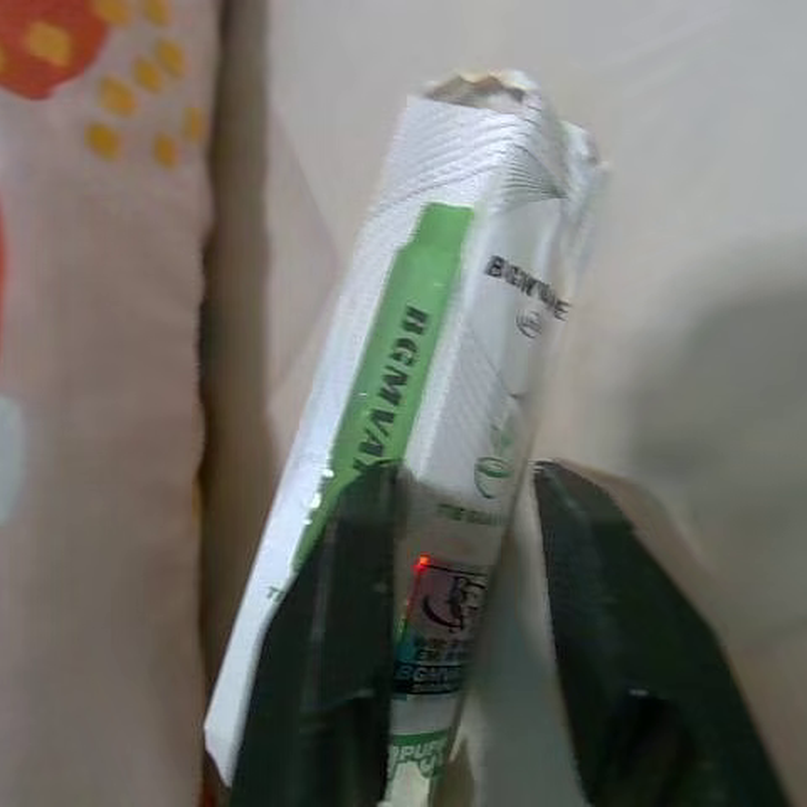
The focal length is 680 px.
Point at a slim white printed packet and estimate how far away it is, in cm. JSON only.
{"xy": [464, 273], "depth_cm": 11.8}
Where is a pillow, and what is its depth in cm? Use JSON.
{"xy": [39, 184], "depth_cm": 16.0}
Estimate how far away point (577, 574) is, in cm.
8.4
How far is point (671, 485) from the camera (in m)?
0.109
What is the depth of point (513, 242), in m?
0.120
